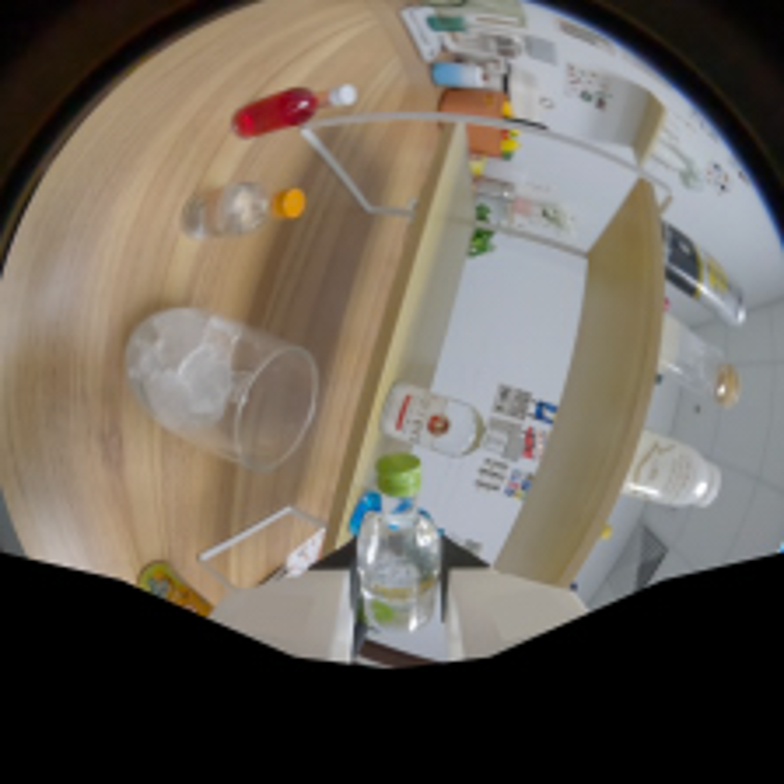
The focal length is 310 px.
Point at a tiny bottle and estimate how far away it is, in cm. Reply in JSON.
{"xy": [421, 418], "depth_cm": 19.5}
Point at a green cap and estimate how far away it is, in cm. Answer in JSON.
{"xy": [397, 474], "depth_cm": 10.1}
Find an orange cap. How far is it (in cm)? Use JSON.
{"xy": [288, 201], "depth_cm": 13.7}
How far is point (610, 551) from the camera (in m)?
1.664
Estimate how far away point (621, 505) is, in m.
1.654
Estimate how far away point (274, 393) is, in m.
0.170
